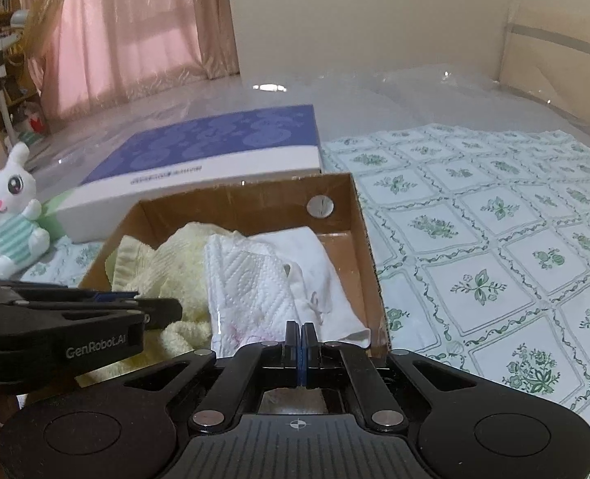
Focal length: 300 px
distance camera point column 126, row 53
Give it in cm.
It's about 140.3 cm away.

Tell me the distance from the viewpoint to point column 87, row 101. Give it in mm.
Somewhere near 1519 mm.

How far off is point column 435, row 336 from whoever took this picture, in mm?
Approximately 195 mm.

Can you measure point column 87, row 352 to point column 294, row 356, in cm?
They're about 7.4 cm apart.

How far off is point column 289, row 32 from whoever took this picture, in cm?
Somewhere near 94.2 cm.

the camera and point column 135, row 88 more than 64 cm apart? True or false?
True.

